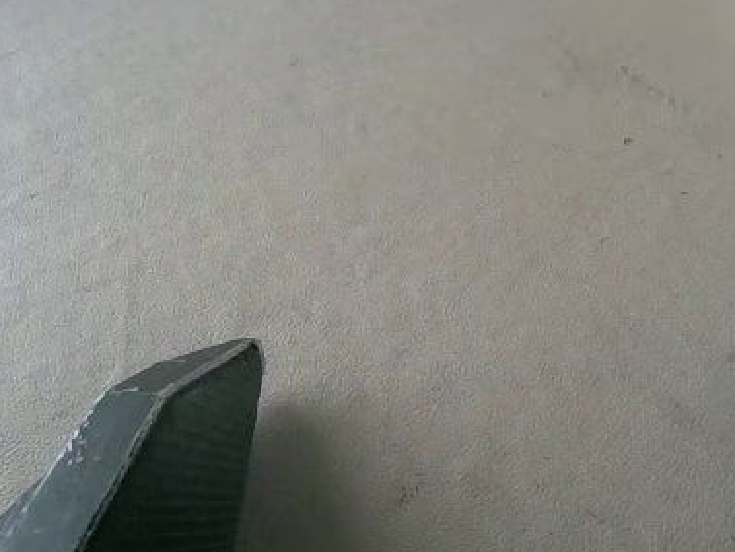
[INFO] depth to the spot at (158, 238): 13 cm
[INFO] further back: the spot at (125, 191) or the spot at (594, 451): The spot at (125, 191)
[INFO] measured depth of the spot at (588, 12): 19 cm
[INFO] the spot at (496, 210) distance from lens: 14 cm
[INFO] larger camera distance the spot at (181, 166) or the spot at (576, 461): The spot at (181, 166)
